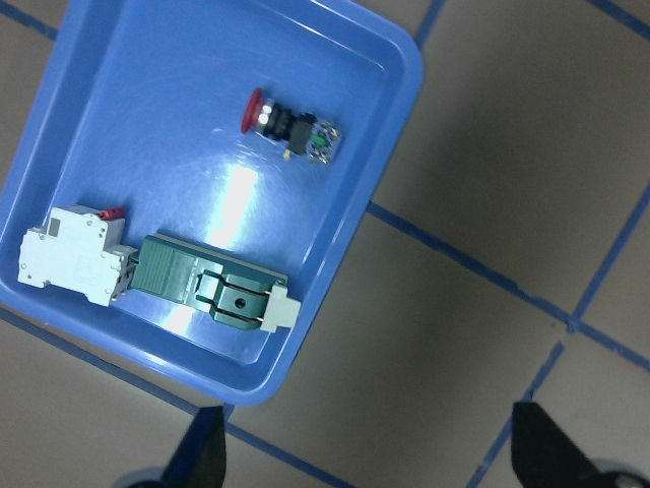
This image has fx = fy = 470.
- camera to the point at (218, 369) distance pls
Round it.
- 41 cm
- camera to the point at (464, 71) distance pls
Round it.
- 40 cm
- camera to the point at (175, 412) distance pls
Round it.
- 43 cm
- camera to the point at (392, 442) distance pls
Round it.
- 45 cm
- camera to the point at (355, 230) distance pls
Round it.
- 38 cm
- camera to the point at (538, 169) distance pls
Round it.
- 41 cm
